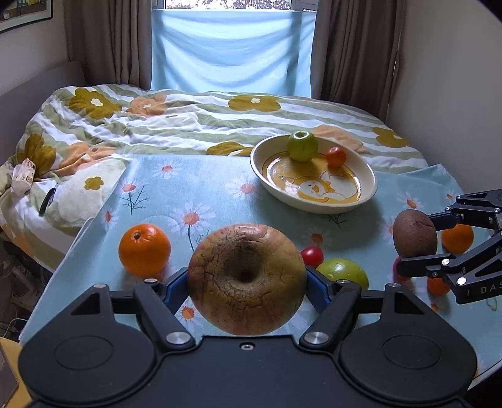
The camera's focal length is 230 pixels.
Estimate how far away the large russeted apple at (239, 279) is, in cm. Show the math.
True size: about 6.3 cm
Edges: (187, 279), (306, 279)
Size in the image = 306 - 187 = 119 px
Depth = focal length * true size / size in the image = 230 * 6.3 / 119 = 12.2 cm
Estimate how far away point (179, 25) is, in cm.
112.5
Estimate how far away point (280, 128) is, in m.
0.911
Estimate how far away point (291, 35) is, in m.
1.189
